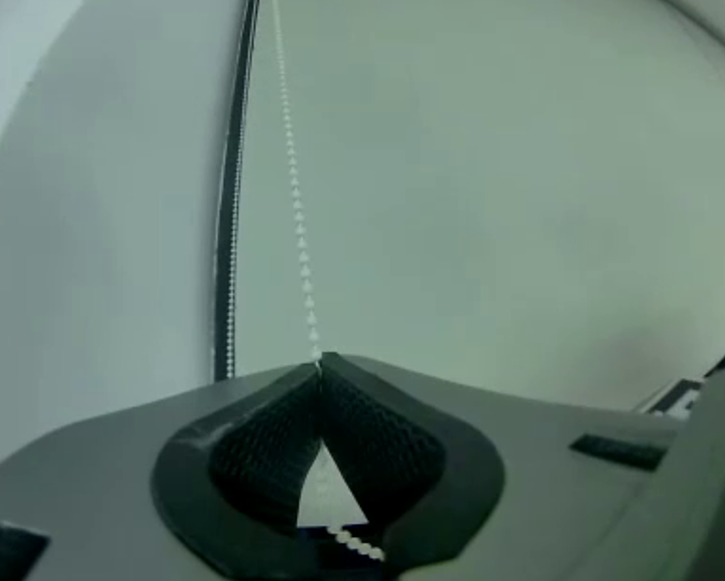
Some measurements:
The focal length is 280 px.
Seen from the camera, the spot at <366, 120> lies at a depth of 27.2 cm.
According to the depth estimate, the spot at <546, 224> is 28.4 cm from the camera.
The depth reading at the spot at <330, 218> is 25.5 cm.
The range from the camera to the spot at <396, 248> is 26.1 cm.
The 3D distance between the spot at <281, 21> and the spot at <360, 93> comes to 18.8 cm.
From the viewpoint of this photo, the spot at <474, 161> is 28.2 cm away.
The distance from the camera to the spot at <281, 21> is 27.8 cm.
